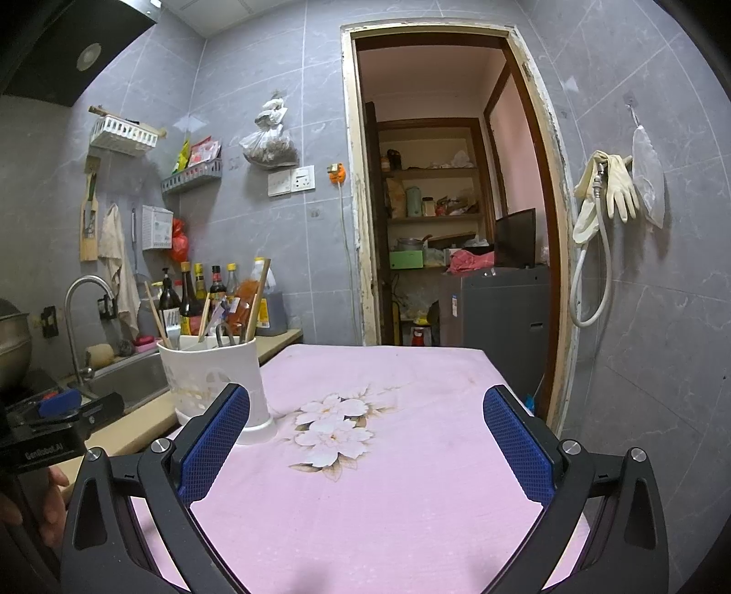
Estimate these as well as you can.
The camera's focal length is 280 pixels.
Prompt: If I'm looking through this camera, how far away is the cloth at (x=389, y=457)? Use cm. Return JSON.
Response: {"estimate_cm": 28}

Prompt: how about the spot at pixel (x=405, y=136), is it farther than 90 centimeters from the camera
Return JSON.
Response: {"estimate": true}

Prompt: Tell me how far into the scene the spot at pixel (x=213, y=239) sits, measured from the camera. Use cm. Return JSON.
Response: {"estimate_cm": 95}

